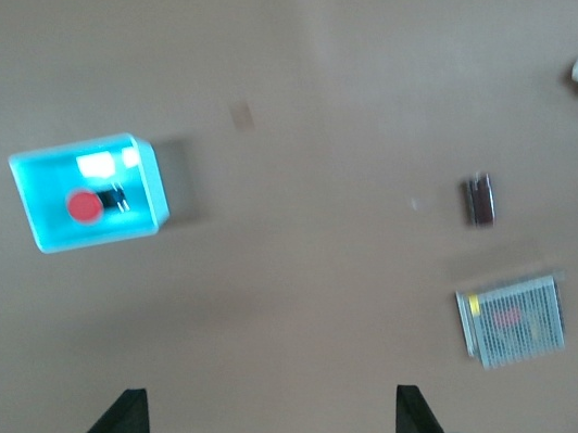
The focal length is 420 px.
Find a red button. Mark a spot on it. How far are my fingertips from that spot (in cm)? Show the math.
Where the fingertips would meet: pixel (274, 397), depth ≈ 16.4 cm
Red button: pixel (84, 205), depth ≈ 46.7 cm
Ahead = object depth - fingertip depth = 46.7 - 16.4 = 30.3 cm
Right of the fingertips ≈ -23.1 cm
Down from the fingertips ≈ -9.8 cm
Straight-line distance = √(ahead² + right² + down²) = √(30.3² + (-23.1)² + (-9.8)²) = 39.3 cm
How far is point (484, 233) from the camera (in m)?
0.554
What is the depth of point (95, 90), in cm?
51.4
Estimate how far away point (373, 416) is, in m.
0.614
